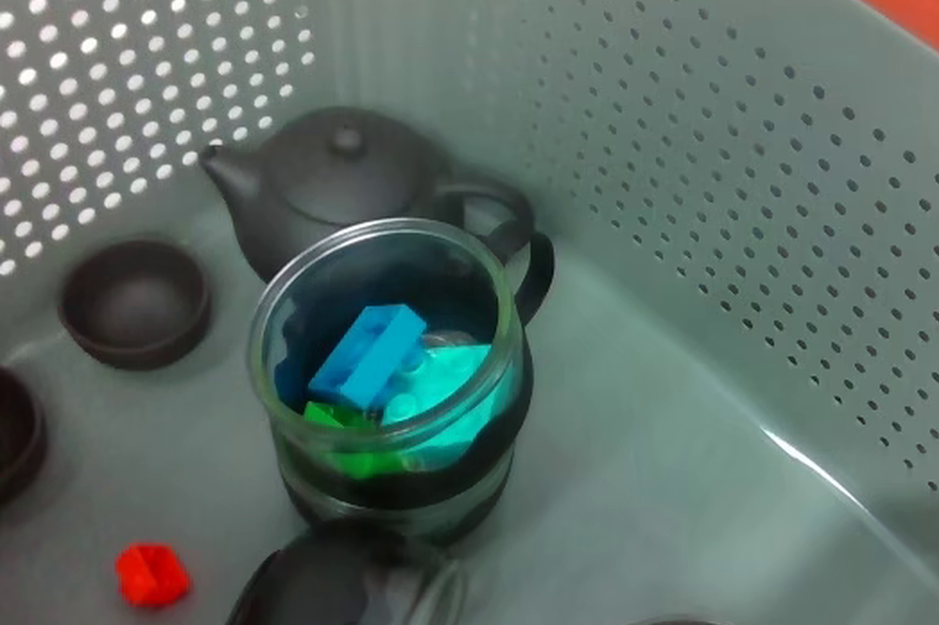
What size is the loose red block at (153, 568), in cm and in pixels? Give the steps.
Real size ≈ 2.0 cm
Opposite edges: (153, 543), (153, 607)
Apparent size = 607 - 543 = 64 px
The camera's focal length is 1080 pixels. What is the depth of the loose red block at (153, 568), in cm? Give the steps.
Depth = focal length · real size / apparent size = 1080 · 2.0 / 64 = 33.8 cm
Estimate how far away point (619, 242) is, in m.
0.40
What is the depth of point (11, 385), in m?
0.36
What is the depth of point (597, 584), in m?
0.36
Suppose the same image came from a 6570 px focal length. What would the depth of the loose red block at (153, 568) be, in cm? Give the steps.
Depth = focal length · real size / apparent size = 6570 · 2.0 / 64 = 205.3 cm
